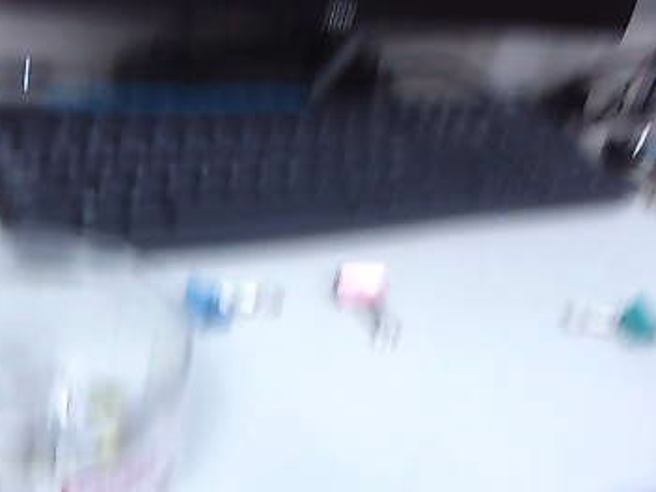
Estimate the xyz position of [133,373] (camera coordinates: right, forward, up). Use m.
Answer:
(-0.068, 0.292, -0.045)

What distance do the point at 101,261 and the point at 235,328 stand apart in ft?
0.347

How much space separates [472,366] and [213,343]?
0.128m

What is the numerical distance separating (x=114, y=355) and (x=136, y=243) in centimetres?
12.1

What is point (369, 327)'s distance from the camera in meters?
0.425

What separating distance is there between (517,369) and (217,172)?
7.71 inches

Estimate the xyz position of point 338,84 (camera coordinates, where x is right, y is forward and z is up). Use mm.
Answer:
(8, 691, 131)

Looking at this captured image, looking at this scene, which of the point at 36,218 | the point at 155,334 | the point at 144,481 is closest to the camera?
the point at 144,481

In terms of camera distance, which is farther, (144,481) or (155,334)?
(155,334)

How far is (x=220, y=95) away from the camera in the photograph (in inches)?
21.96

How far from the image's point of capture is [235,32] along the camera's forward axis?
0.653m

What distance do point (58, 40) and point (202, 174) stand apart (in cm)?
20.5

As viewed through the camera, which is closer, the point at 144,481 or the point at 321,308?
the point at 144,481

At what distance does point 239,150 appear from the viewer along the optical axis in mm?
505

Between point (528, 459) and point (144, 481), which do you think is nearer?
point (144, 481)

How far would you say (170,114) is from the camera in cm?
51.5

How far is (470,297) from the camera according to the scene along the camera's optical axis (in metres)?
0.472

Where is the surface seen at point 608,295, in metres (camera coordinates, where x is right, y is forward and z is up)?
(0.165, 0.509, -0.029)

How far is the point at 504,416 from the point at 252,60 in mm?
357

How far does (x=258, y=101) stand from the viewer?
563mm

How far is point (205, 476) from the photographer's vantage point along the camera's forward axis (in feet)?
1.031

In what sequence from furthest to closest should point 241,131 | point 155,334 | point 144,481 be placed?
1. point 241,131
2. point 155,334
3. point 144,481

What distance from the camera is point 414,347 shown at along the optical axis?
0.418 m
